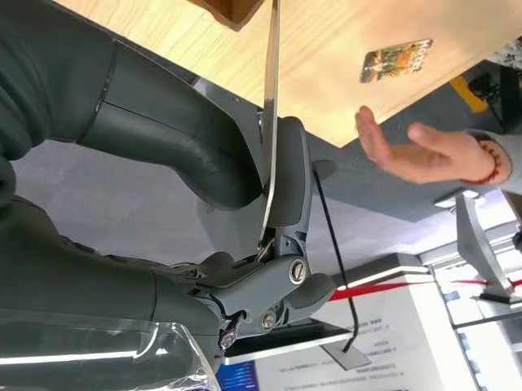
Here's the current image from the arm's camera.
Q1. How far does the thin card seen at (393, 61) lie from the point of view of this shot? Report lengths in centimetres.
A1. 45.4 cm

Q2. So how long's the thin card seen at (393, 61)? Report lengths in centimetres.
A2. 8.7 cm

